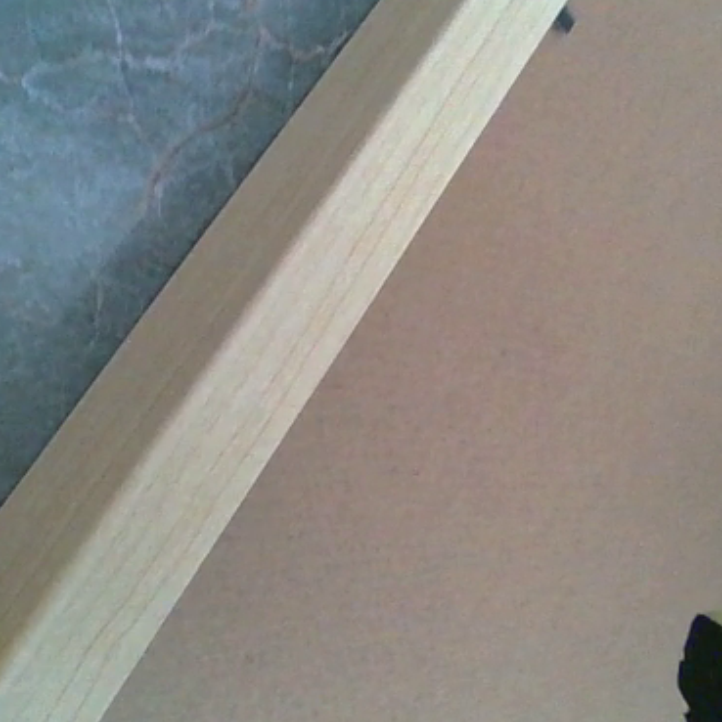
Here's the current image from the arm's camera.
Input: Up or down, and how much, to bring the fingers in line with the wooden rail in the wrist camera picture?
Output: Up: 2.2 cm
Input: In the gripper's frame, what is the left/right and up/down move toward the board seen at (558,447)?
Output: Right: 6.7 cm, down: 3.5 cm
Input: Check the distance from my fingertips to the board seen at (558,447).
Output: 13.0 cm
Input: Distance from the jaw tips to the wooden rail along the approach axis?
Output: 2.7 cm
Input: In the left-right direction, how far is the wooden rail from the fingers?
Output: Left: 0.8 cm
